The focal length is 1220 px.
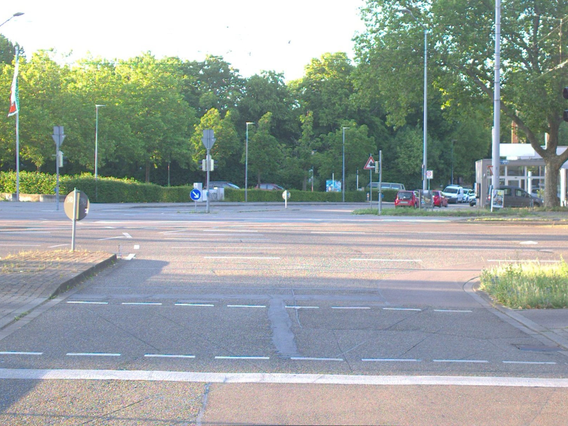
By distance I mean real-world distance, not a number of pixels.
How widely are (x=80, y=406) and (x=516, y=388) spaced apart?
3623 mm

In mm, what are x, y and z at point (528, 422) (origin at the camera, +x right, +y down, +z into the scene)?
(1704, 1454, 8479)

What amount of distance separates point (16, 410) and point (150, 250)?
18564 mm

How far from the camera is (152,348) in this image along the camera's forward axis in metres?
11.9

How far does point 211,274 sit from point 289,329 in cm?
733

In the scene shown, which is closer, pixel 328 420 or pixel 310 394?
pixel 328 420

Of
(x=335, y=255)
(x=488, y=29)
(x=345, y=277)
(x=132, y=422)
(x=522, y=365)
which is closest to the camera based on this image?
(x=132, y=422)

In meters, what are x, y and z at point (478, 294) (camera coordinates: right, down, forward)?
(2.97, 1.25, 18.62)

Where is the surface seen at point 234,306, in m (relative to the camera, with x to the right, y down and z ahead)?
(-0.66, 1.23, 16.13)

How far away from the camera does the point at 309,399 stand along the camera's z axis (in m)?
9.29

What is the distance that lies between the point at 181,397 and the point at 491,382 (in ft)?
8.83

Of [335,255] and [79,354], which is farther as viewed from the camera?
[335,255]

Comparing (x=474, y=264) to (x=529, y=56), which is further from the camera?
(x=529, y=56)

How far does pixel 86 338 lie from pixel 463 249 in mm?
17108

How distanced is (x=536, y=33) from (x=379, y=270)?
162 ft

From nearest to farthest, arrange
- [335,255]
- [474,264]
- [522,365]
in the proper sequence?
[522,365] < [474,264] < [335,255]

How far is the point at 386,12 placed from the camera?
68.3 metres

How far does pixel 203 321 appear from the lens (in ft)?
46.8

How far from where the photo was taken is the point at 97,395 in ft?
30.2

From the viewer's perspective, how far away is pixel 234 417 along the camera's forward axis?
27.7ft

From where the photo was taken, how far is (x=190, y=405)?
897 cm

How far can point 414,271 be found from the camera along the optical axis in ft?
75.0

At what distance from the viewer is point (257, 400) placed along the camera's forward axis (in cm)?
916
